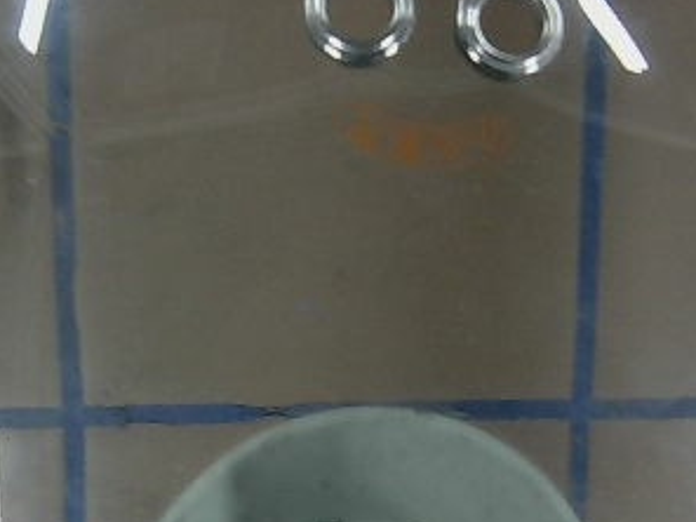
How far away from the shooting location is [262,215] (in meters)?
0.45

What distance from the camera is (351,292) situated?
0.48m

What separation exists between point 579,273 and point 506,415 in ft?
0.24

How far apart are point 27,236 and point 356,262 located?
138mm

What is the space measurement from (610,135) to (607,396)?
0.406ft

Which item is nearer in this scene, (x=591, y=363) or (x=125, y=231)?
(x=125, y=231)

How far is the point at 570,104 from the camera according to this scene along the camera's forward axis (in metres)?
0.45

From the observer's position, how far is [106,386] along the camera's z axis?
1.588 ft

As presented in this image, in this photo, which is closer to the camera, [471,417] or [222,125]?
[222,125]

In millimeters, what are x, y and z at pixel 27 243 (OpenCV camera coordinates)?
(-131, -7, 441)

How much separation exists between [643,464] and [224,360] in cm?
19.6

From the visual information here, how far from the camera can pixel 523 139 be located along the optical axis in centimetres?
46.3

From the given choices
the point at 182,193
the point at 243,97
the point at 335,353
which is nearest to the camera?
the point at 243,97

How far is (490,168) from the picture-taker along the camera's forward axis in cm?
46.9

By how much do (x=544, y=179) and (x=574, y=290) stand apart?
0.06 meters

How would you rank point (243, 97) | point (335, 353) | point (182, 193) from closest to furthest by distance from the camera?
point (243, 97)
point (182, 193)
point (335, 353)

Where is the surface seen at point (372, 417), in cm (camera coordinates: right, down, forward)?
(0.3, 2.2, 15.1)

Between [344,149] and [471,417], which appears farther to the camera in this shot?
[471,417]

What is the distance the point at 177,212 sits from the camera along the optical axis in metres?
0.46

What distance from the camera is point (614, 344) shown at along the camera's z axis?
50.5 cm

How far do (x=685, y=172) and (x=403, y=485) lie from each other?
0.34 m

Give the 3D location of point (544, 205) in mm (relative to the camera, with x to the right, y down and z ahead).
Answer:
(87, -24, 489)

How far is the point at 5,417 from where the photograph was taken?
1.499ft
